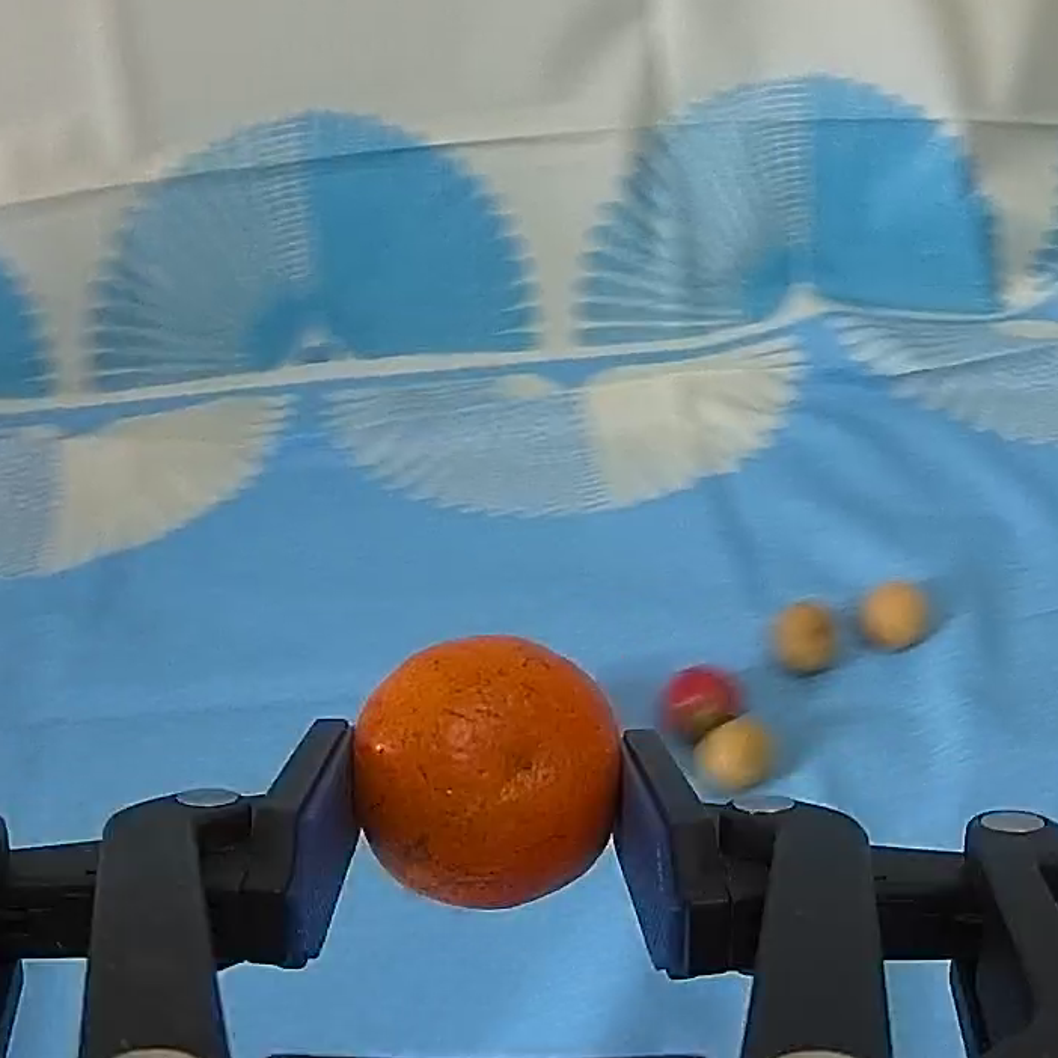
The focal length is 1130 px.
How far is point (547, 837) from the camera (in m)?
0.12
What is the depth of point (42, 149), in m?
0.61
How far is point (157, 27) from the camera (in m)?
0.59
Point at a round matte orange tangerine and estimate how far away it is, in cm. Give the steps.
Location: (484, 769)
Edge pixels: (486, 636), (486, 909)
Size in pixels = 909 - 636 = 273 px
True size ~ 3.3 cm
Depth = focal length * true size / size in pixels = 1130 * 3.3 / 273 = 13.7 cm
